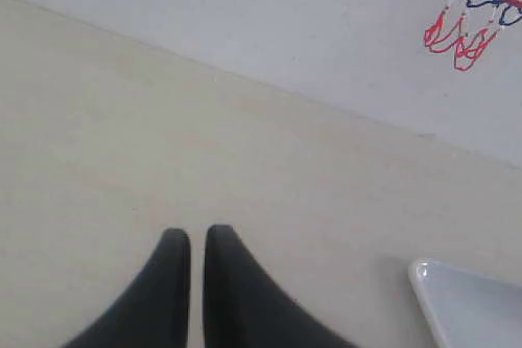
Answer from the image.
Q1. Operator question: is the tray near (476, 341) to the gripper's left in this view? (Y/N)
A1. N

Q2. How far in front of the end effector tip, along its axis, is the tray near (476, 341)? Roughly is fine. Spell it out.
A2. Twenty-three centimetres

Q3. As the gripper's camera sees it, which way, up or down, to aim at the tray near (476, 341)?
A3. Down

